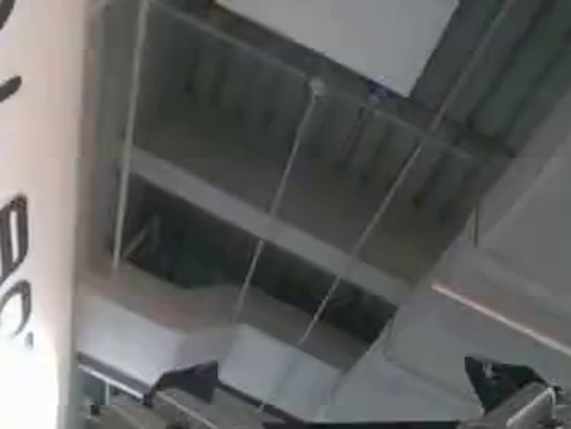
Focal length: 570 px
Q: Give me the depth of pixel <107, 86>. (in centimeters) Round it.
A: About 378 cm
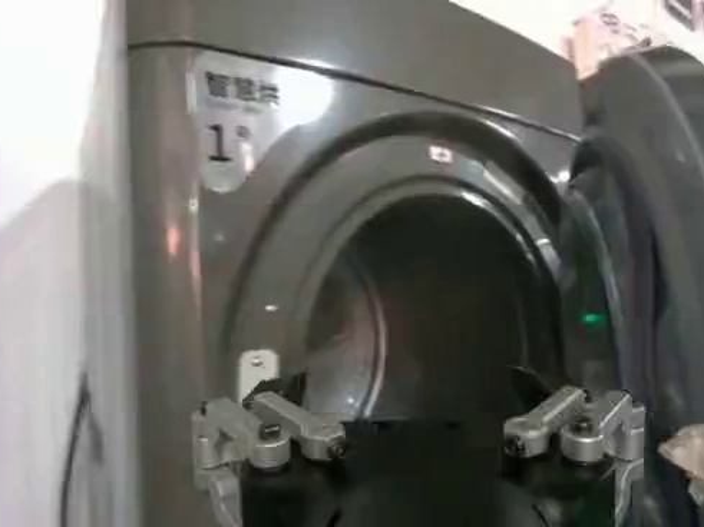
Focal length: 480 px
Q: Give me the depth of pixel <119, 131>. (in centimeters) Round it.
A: About 41 cm
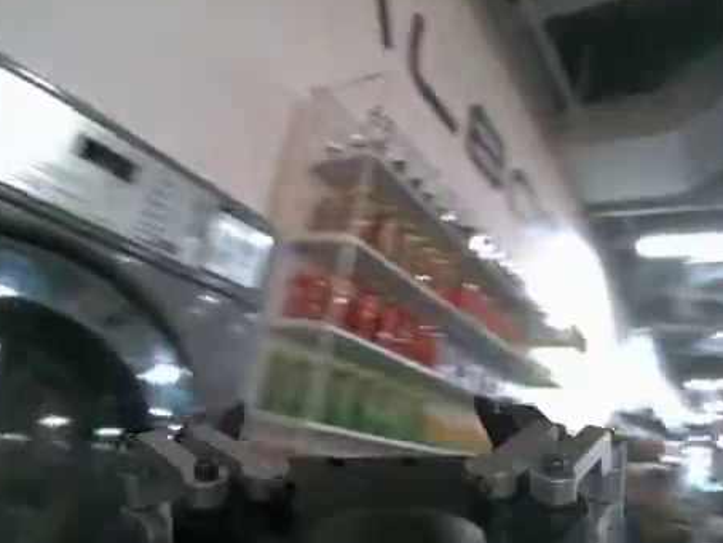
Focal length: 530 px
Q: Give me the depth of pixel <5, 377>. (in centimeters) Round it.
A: About 53 cm
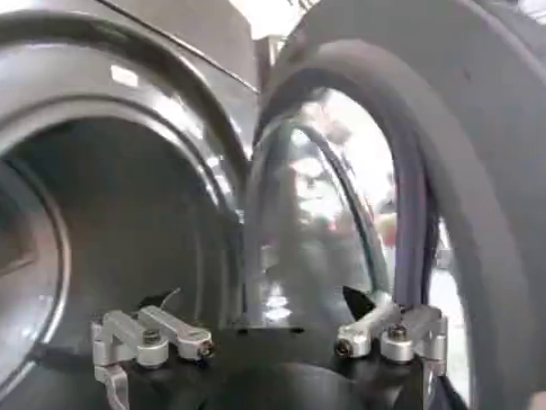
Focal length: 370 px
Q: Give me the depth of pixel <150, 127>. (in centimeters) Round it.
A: About 45 cm
